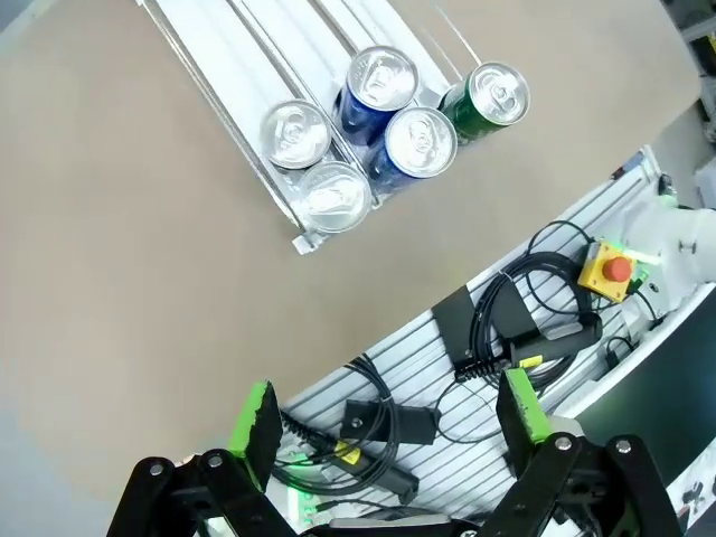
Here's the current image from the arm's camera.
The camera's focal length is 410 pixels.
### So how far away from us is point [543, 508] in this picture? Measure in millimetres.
It's roughly 71 mm from the lens.

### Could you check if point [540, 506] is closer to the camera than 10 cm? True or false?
true

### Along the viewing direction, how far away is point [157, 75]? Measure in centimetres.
The depth is 36.6 cm.

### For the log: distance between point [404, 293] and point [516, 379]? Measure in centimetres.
Estimated: 30.4 cm.

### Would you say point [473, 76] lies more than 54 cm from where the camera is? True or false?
false

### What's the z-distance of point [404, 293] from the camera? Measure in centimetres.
Roughly 42.9 cm from the viewpoint.

